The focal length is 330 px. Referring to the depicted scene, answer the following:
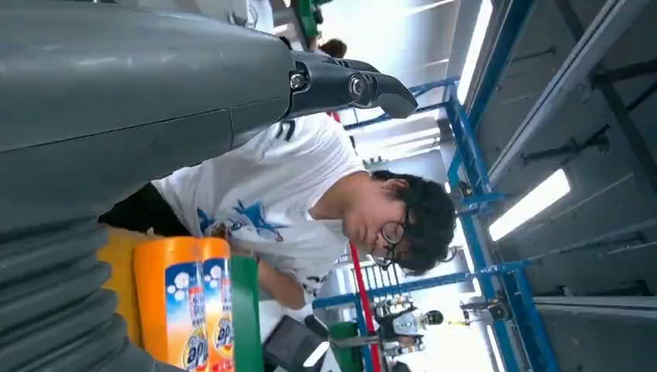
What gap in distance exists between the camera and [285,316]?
3.019 ft
